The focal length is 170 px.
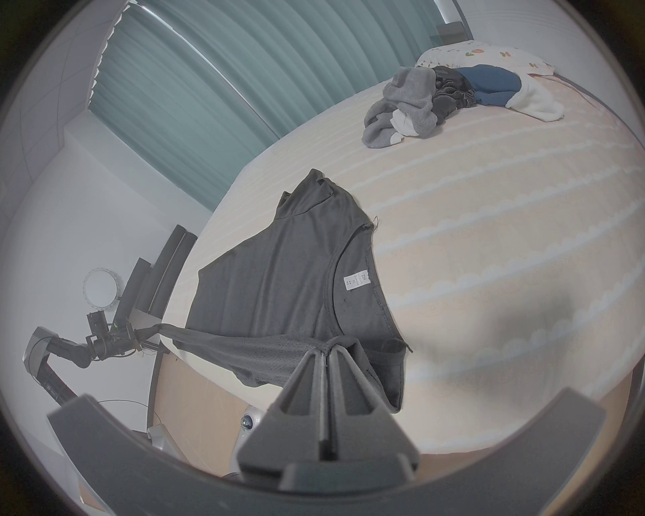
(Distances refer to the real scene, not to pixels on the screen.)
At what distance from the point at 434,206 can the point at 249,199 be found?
0.697 meters

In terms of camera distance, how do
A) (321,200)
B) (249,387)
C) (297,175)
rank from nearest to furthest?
1. (249,387)
2. (321,200)
3. (297,175)

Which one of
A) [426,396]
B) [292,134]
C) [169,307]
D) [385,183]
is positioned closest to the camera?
[426,396]

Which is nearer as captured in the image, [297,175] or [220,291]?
[220,291]

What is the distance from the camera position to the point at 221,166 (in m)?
1.736

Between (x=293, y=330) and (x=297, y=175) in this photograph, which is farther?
(x=297, y=175)

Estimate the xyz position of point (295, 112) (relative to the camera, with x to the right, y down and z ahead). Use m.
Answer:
(-0.230, -1.236, 1.200)

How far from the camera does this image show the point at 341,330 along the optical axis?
0.643 ft

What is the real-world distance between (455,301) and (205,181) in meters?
2.679

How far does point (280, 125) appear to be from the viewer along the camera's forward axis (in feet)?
4.309

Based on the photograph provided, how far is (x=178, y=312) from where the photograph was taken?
0.589m

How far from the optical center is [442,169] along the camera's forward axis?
0.747 feet

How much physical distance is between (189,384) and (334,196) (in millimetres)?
1756

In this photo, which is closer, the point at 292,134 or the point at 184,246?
the point at 292,134

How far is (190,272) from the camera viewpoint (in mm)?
710

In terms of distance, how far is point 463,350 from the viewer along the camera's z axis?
0.121 meters

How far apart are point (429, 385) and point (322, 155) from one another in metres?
0.592

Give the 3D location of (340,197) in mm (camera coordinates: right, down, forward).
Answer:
(34, -111, 310)

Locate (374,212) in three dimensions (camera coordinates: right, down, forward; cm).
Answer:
(8.2, -7.2, 26.6)

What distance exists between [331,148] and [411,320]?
53.4 centimetres

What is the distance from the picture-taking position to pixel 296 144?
0.777 meters

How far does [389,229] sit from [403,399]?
0.206 metres

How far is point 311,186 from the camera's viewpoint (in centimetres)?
40.1
